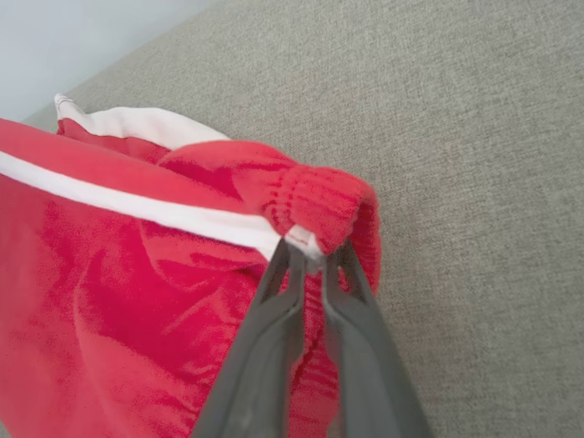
Does the spot at (532, 200) sit beyond the 2 in mark from the camera? Yes or no? Yes.
What depth would a depth sensor at the camera report for the spot at (263, 61)? Tell me briefly. Somewhere near 8.3 in.
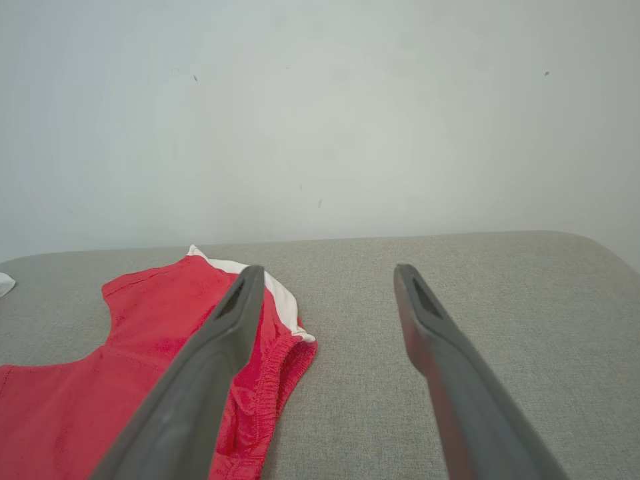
Does the spot at (95, 299) sit beyond the 40 in mark from the camera? Yes or no? No.
What depth would a depth sensor at the camera report for the spot at (597, 421)? Tell me briefly. Somewhere near 8.6 in.
